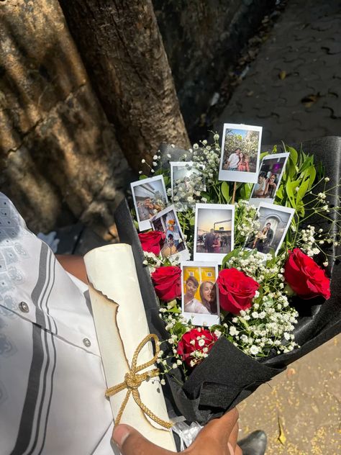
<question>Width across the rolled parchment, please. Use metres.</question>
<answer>Approximately 0.061 m.</answer>
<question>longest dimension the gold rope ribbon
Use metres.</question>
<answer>Approximately 0.109 m.</answer>
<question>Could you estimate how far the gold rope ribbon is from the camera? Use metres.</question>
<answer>Approximately 0.701 m.</answer>
